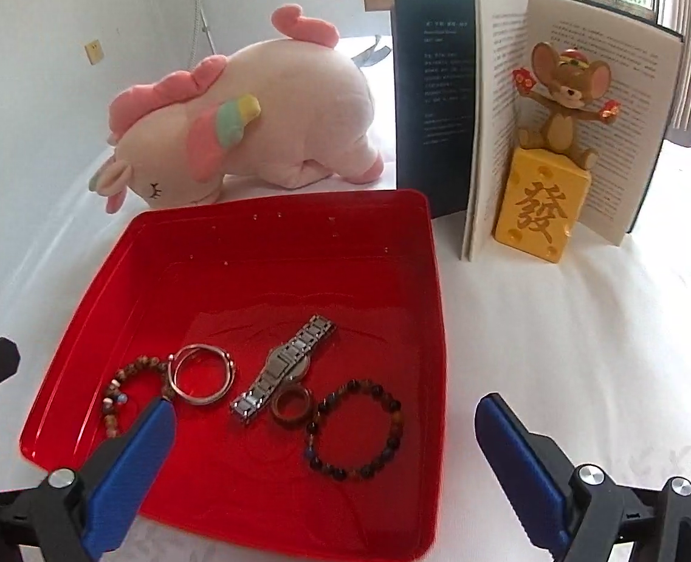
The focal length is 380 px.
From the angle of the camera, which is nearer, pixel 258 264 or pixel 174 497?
pixel 174 497

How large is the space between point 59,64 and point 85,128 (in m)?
0.286

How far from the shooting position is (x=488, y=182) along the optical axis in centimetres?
25.3

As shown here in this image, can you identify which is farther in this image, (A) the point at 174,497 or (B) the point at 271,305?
(B) the point at 271,305

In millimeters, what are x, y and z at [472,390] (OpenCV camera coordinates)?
(82, 69, 222)

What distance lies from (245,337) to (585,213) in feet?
1.075

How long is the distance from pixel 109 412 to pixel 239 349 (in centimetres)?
11.7

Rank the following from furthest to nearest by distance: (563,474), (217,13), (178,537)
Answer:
(217,13) > (178,537) > (563,474)

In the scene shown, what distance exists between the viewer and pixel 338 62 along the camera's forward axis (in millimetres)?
312

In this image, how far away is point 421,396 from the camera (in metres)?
0.220

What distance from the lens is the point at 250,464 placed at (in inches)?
8.11

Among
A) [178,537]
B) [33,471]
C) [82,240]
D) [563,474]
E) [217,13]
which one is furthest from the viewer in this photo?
[217,13]

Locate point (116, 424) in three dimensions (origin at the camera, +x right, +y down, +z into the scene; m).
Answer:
(-0.170, 0.107, 0.226)

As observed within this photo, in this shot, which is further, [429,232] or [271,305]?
[271,305]

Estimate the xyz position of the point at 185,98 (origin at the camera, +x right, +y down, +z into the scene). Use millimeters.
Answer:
(-152, -178, 306)

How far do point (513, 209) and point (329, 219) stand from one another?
15.1cm

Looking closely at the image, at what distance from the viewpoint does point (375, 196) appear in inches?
10.26

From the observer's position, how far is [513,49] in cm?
21.1

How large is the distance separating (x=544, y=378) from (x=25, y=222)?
4.415ft

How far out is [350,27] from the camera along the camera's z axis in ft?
4.518

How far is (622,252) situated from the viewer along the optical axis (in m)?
0.280

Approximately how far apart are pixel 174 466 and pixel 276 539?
0.086 m

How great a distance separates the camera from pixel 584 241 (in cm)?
29.5
